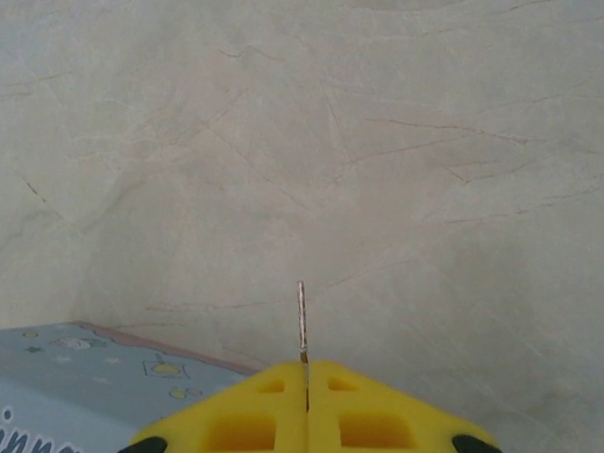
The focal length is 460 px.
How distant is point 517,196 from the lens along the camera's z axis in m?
0.149

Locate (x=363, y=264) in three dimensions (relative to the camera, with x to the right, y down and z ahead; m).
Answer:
(0.022, 0.014, 0.165)

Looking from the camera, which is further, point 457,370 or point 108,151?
point 108,151

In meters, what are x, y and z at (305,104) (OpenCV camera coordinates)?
(0.001, -0.048, 0.179)

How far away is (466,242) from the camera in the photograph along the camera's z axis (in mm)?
154

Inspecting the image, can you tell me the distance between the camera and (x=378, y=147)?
167 millimetres

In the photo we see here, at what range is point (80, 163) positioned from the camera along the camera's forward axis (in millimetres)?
217

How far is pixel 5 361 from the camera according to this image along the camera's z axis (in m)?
0.128

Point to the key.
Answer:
(303, 318)

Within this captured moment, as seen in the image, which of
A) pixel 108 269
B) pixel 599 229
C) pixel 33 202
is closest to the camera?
pixel 599 229

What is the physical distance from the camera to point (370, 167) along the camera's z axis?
0.550 feet

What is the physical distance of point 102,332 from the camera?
190mm

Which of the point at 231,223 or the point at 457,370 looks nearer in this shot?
the point at 457,370

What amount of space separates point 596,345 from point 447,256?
5.0 centimetres

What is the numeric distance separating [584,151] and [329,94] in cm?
9.0

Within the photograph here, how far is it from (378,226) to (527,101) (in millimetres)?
65

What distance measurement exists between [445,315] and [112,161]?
0.159 metres

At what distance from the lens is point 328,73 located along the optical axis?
0.177 m
